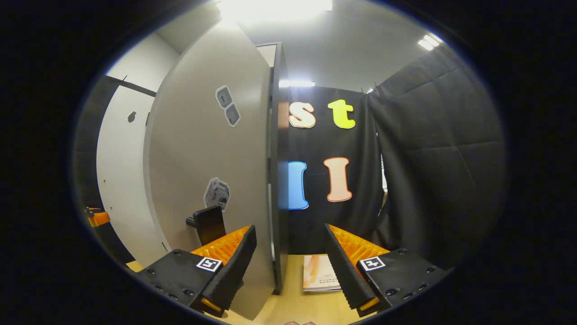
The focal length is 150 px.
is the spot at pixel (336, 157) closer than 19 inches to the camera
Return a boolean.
False
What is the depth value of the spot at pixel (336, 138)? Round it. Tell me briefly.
The depth of the spot at pixel (336, 138) is 35 inches.
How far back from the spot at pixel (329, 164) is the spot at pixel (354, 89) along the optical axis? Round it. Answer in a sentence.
Relative to the camera, the spot at pixel (354, 89) is deeper than the spot at pixel (329, 164) by 6 inches.
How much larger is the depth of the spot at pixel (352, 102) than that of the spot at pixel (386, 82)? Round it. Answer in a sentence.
The depth of the spot at pixel (352, 102) exceeds that of the spot at pixel (386, 82) by 12 inches.
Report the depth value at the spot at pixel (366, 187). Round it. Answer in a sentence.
From the viewpoint of this photo, the spot at pixel (366, 187) is 34 inches away.
